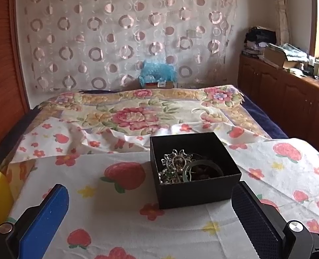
Estimate the camera's range to the black open box at x=194, y=171. about 35.0 cm
Give an estimate of the distance between the black open box at x=194, y=171 and the floral quilt at x=138, y=115. about 89.1 cm
i need the depth for pixel x=316, y=61 about 137.8 cm
Depth of pixel x=208, y=143 from the viewer? about 39.2 cm
